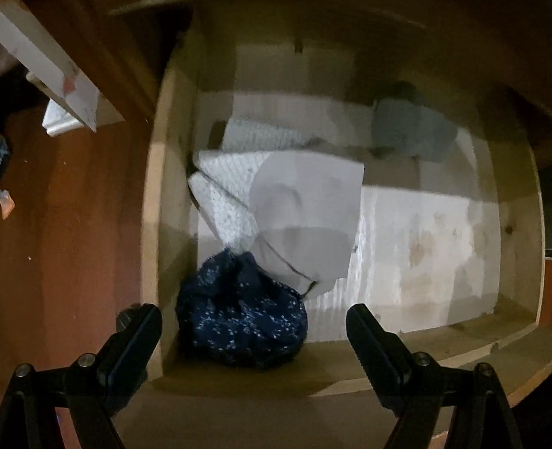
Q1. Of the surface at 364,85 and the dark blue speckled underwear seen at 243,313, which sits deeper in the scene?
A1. surface at 364,85

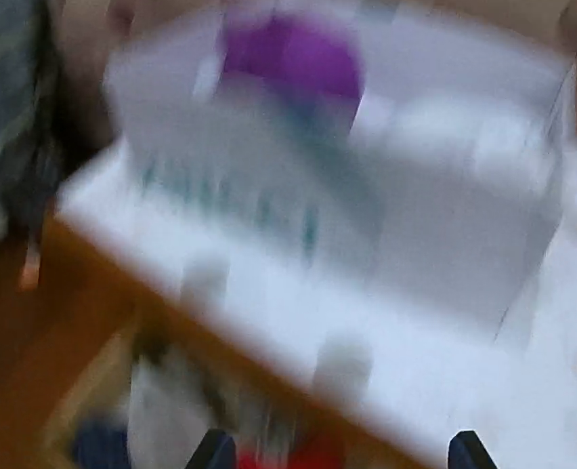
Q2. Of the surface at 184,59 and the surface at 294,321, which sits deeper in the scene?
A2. surface at 184,59

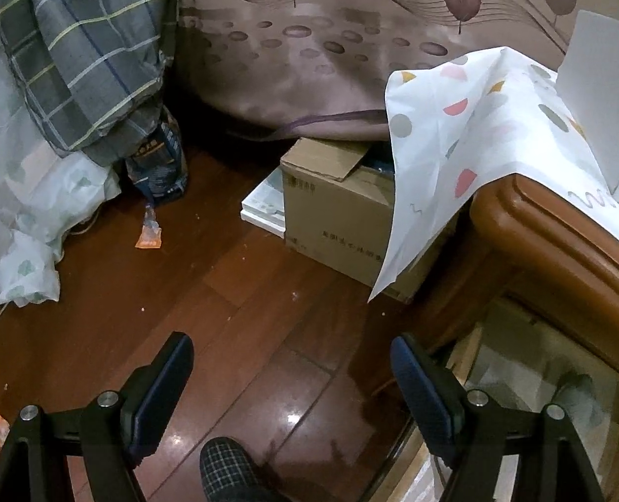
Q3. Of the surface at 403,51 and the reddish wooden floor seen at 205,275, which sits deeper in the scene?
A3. reddish wooden floor seen at 205,275

